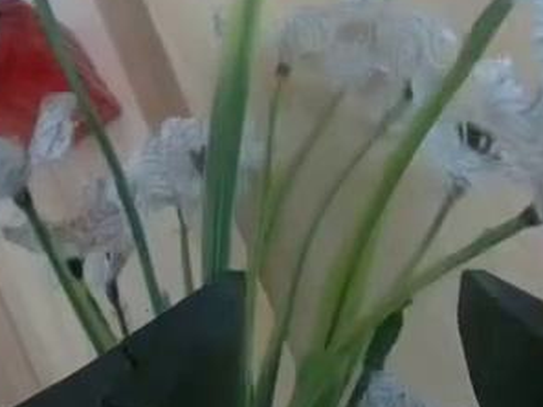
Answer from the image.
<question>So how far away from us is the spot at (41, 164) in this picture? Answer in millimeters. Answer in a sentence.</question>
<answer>The camera's distance to the spot at (41, 164) comes out to 300 millimetres.</answer>
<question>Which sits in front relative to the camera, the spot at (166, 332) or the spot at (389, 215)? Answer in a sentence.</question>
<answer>Comparing how far the spot at (166, 332) and the spot at (389, 215) are from the camera, the nearer is the spot at (166, 332).</answer>
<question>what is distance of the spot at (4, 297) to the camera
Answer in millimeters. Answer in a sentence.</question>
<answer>From where the picture was taken, the spot at (4, 297) is about 300 millimetres away.</answer>
